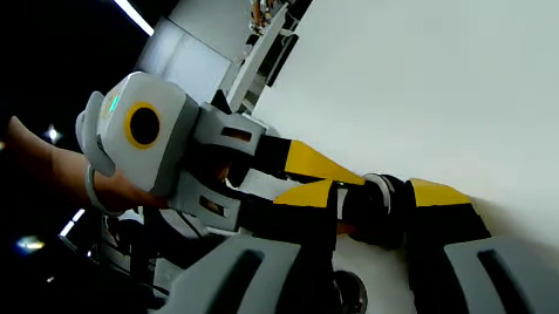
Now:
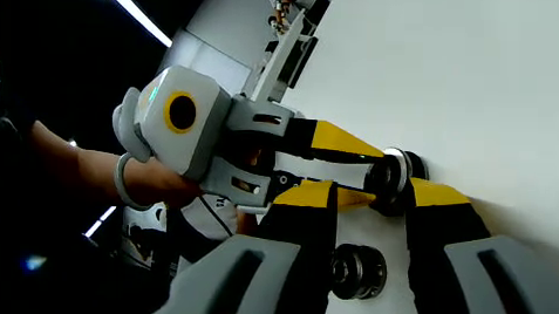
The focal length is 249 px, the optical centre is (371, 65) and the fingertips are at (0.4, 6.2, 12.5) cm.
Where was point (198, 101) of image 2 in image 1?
[162, 113]
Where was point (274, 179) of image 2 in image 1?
[245, 202]
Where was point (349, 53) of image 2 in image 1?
[330, 56]
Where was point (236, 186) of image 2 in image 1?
[204, 207]
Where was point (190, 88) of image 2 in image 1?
[153, 98]
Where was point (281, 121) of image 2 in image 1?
[252, 137]
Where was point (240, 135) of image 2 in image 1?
[209, 148]
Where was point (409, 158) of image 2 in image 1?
[390, 183]
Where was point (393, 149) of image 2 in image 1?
[372, 175]
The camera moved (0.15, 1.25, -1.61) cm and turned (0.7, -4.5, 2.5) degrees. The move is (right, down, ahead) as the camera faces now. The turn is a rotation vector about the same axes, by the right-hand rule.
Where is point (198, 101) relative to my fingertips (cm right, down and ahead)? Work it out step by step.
In image 1: (162, 113)
Lens distortion: too large to triangulate
Estimated depth: about 13.8 cm
Right of the camera: about -11.7 cm
Down from the camera: about 2.5 cm
From the fingertips = (right, down, depth) - fingertips = (-11.7, 2.5, 13.8) - (0.4, 6.2, 12.5) = (-12.1, -3.7, 1.3) cm
Between the fingers? no
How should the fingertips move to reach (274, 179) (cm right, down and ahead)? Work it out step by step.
In image 1: (245, 202)
Lens distortion: too large to triangulate
Estimated depth: about 13.8 cm
Right of the camera: about -6.2 cm
Down from the camera: about 7.3 cm
From the fingertips = (right, down, depth) - fingertips = (-6.2, 7.3, 13.8) - (0.4, 6.2, 12.5) = (-6.6, 1.1, 1.3) cm
Between the fingers? no
